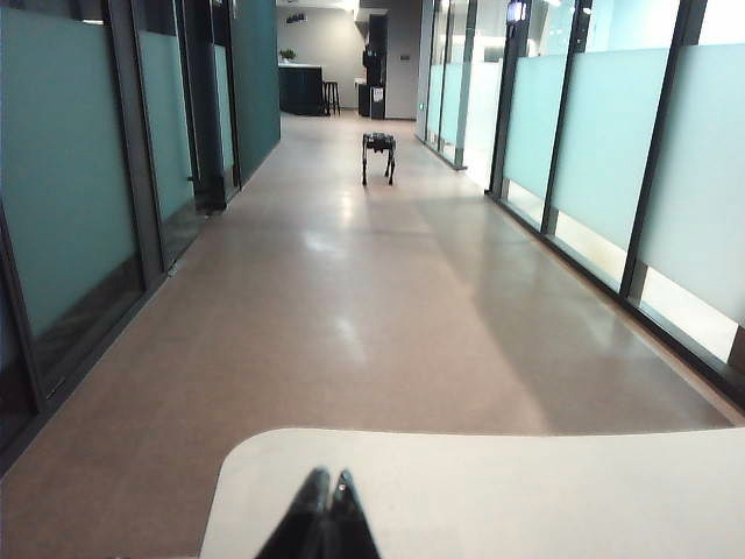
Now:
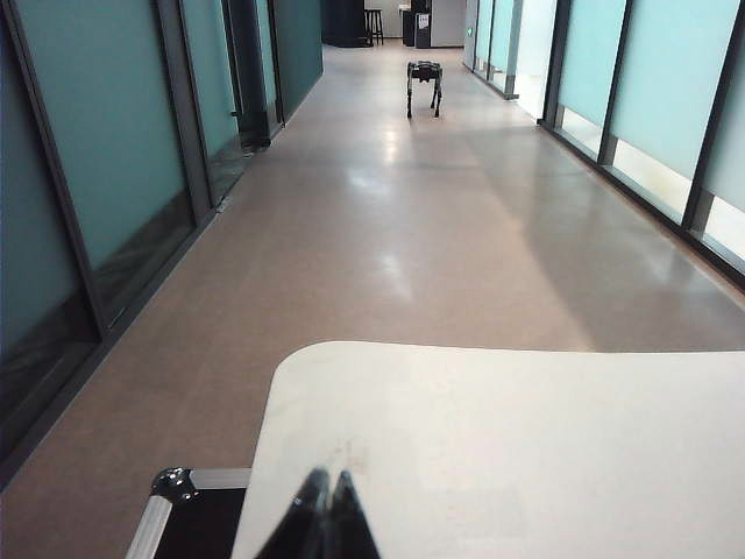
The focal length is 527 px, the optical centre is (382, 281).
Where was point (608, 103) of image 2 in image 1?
[549, 177]
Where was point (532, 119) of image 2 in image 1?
[480, 189]
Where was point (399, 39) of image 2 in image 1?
[355, 109]
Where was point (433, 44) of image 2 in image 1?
[387, 116]
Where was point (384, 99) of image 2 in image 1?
[340, 166]
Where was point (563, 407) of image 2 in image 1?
[504, 496]
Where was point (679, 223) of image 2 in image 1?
[617, 290]
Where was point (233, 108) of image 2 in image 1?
[189, 173]
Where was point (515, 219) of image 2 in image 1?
[465, 285]
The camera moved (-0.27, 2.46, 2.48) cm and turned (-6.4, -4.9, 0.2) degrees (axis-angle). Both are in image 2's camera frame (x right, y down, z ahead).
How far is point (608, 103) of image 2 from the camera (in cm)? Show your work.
Same point in image 1: (549, 177)
Lens distortion: small
With the camera's turn undone = (549, 177) rotated by (6.4, 4.9, -0.2) degrees = (606, 109)
Shift in y = 109 - 103 = 6 px, too small to triangulate
Depth ~ 323.0 cm
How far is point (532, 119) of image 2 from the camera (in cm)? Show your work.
Same point in image 1: (480, 189)
Lens distortion: small
With the camera's turn undone = (480, 189) rotated by (6.4, 4.9, -0.2) degrees = (530, 124)
Shift in y = 124 - 119 = 5 px, too small to triangulate
Depth ~ 481.0 cm
